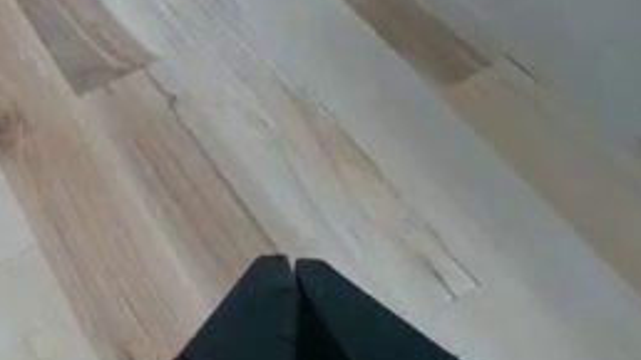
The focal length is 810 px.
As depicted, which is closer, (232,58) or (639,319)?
(639,319)

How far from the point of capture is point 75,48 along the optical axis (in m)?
0.36

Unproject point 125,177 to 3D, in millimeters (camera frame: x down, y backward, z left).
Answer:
(-1, -322, 79)

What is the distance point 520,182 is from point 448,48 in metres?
0.07

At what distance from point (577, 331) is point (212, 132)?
156mm

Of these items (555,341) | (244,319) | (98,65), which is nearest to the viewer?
(244,319)

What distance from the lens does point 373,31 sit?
1.213 ft

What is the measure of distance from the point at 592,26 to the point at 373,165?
125mm

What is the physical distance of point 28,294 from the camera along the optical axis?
0.29 m

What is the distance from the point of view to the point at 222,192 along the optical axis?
0.32 metres

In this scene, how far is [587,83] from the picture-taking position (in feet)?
1.17

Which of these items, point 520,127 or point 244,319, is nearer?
point 244,319

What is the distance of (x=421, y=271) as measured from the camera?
302mm

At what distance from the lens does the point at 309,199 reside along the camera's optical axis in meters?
0.32

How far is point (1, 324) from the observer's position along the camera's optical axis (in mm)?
284

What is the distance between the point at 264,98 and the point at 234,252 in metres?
0.07

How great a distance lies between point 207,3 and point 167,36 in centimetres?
2.7

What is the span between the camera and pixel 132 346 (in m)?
0.28

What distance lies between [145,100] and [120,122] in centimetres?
1.5

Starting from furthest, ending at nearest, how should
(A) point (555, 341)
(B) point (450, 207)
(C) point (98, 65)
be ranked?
(C) point (98, 65) → (B) point (450, 207) → (A) point (555, 341)

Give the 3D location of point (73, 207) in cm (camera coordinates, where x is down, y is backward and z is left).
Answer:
(1.1, -31.2, 9.8)

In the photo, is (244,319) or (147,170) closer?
(244,319)

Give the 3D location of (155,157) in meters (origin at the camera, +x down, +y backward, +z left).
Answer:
(-0.009, -0.327, 0.068)
